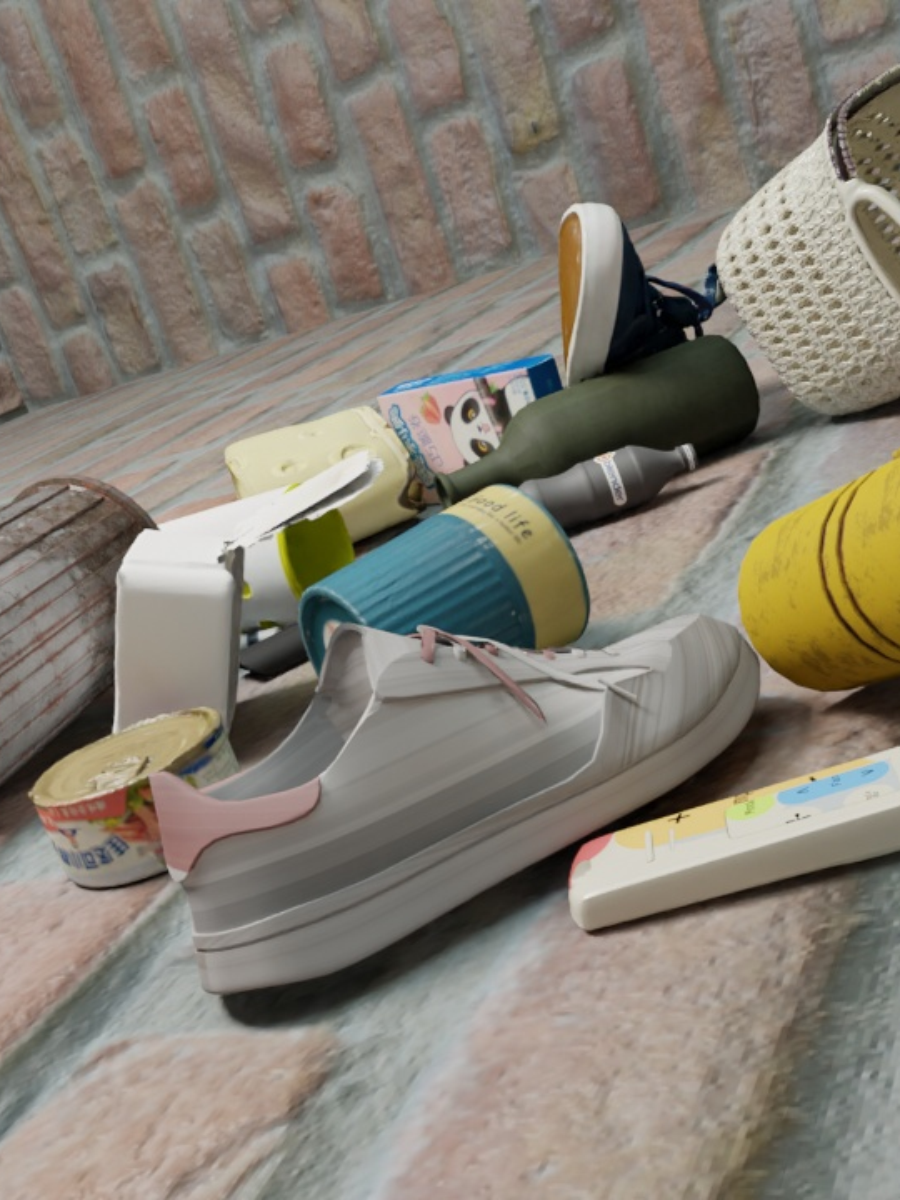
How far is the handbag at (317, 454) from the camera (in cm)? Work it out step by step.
Edges: (238, 496), (408, 449)
Physical size ≈ 12.4 cm
Size in the image = √((408 - 238)² + (496 - 449)²) = 176 px
Focal length ≈ 1530 px
Distance from the camera = focal length × physical size / size in the image = 1530 × 12.4 / 176 = 107.8 cm
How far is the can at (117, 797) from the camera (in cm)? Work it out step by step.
Edges: (50, 841), (237, 759)
Physical size ≈ 8.7 cm
Size in the image = √((237 - 50)² + (841 - 759)²) = 204 px
Distance from the camera = focal length × physical size / size in the image = 1530 × 8.7 / 204 = 65.2 cm
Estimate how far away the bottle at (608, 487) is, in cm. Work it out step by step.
Edges: (540, 505), (695, 450)
Physical size ≈ 9.8 cm
Size in the image = √((695 - 540)² + (505 - 450)²) = 164 px
Distance from the camera = focal length × physical size / size in the image = 1530 × 9.8 / 164 = 91.4 cm
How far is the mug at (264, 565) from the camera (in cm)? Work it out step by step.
Edges: (160, 528), (348, 528)
Physical size ≈ 11.2 cm
Size in the image = 348 - 160 = 188 px
Distance from the camera = focal length × physical size / size in the image = 1530 × 11.2 / 188 = 91.1 cm
